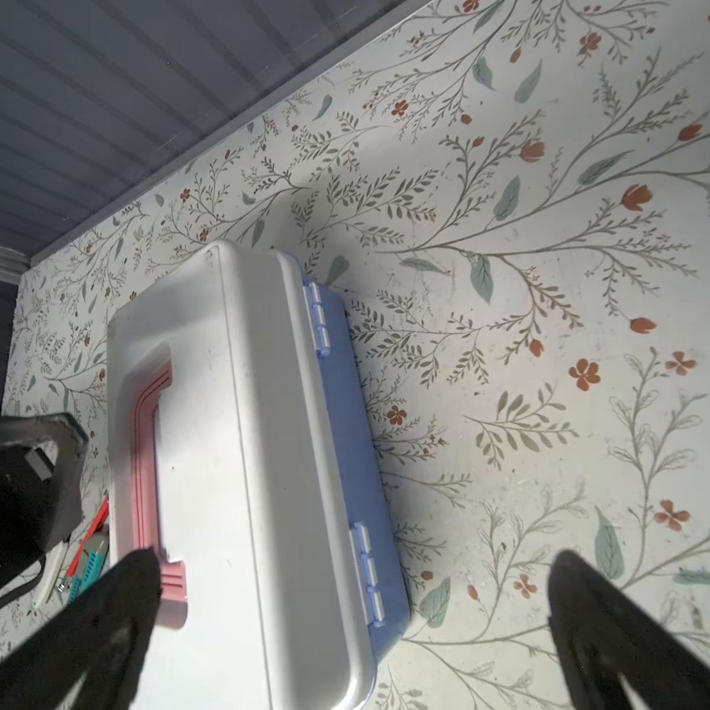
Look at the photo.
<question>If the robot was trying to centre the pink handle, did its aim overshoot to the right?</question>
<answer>yes</answer>
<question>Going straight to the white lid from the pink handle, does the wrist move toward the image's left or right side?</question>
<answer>right</answer>
